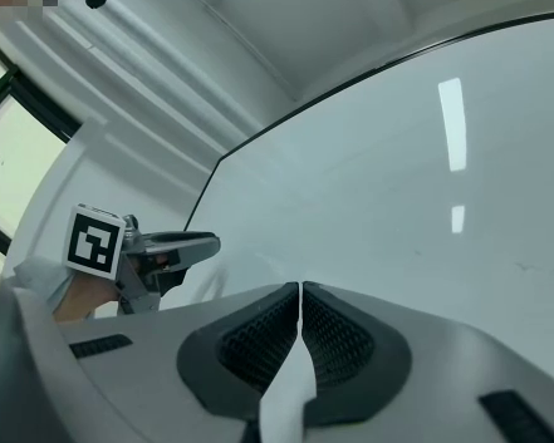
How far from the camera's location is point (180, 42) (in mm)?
950

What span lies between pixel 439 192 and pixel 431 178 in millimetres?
16

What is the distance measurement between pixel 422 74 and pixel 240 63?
5.683 feet

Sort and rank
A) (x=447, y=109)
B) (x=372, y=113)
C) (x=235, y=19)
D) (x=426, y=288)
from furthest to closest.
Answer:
(x=235, y=19)
(x=372, y=113)
(x=447, y=109)
(x=426, y=288)

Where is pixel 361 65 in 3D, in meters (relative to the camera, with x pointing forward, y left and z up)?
(1.191, -0.697, 1.319)

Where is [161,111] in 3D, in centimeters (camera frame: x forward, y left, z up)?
(95.7, 72.2, 63.6)

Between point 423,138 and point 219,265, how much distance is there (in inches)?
13.99

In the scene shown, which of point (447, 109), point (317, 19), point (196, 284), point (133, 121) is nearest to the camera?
point (447, 109)

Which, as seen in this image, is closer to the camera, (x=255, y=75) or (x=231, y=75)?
(x=231, y=75)

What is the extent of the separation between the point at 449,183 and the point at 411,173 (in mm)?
38

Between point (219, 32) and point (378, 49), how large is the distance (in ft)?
4.82

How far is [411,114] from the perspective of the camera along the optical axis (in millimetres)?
171

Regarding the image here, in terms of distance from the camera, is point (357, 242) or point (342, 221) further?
point (342, 221)

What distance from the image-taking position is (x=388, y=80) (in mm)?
221

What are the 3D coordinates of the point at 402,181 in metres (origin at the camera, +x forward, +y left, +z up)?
(0.156, -0.120, 0.036)

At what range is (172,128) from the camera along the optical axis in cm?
108.5

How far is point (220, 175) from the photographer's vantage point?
592 millimetres

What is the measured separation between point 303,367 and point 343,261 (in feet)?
0.34

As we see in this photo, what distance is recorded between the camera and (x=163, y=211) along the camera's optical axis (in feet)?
3.58

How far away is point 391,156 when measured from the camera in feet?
0.57

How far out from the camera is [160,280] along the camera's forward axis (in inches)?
9.60

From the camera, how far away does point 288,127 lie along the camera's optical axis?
397 millimetres

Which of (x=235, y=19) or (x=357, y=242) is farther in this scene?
(x=235, y=19)
